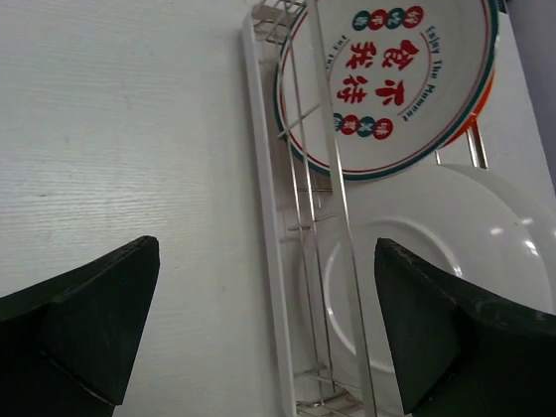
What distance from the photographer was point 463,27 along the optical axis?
0.304 m

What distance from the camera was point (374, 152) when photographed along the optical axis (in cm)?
33.7

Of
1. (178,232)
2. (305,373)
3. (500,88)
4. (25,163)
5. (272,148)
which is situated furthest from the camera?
(500,88)

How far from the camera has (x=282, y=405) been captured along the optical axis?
373 mm

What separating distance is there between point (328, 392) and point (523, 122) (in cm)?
60.3

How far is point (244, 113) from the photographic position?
41.9 centimetres

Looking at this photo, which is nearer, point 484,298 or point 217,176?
point 484,298

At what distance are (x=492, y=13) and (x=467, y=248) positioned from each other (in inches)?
6.82

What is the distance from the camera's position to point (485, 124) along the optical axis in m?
0.634

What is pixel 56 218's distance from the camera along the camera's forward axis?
309mm

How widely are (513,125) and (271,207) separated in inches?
20.88

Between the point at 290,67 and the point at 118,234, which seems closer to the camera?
the point at 118,234

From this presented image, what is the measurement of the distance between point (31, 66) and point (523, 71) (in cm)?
85.7

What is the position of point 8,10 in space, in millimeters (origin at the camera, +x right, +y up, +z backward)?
(-229, 168, -325)

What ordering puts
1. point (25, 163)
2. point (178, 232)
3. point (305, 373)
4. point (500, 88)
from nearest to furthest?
point (25, 163) → point (178, 232) → point (305, 373) → point (500, 88)

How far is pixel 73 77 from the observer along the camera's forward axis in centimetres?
34.0

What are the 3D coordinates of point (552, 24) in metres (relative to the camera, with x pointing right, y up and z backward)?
(0.528, 0.354, -0.734)

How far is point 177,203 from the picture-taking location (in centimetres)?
36.2

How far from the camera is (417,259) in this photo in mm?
115

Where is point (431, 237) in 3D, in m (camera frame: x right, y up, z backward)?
(0.106, -0.020, -0.268)

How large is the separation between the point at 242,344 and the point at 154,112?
9.20 inches

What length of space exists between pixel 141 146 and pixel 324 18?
21.0 centimetres

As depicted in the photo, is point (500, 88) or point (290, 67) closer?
point (290, 67)
